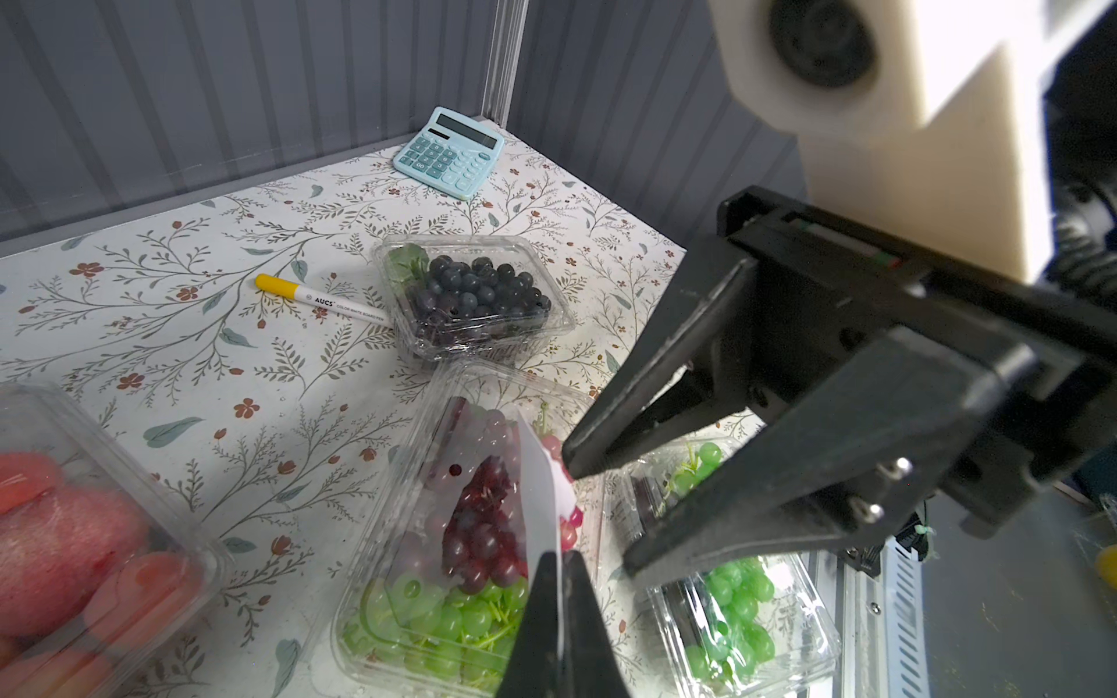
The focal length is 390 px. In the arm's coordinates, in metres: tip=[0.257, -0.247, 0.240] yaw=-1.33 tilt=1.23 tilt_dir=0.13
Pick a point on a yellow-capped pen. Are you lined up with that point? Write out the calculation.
Yellow-capped pen: at (304, 294)
Spot straight below the gripper: (469, 663)
Offset right in the picture ≈ -0.195 m
Offset up in the picture ≈ 0.266 m
Picture right, in the arm's axes = (cos(yaw), sin(yaw)) = (cos(-1.33), sin(-1.33)) = (0.238, -0.971)
Picture up, in the arm's axes = (-sin(yaw), cos(yaw)) = (0.971, 0.238)
Move = offset right × picture right + offset up × picture up = -0.195 × (0.238, -0.971) + 0.266 × (0.971, 0.238) = (0.212, 0.253) m
Goal = tip + move = (0.257, -0.247) + (0.212, 0.253) = (0.469, 0.006) m
Length of the move = √(0.212² + 0.253²) = 0.330 m
Lined up (within 0.02 m)? 0.330 ≥ 0.02, so no
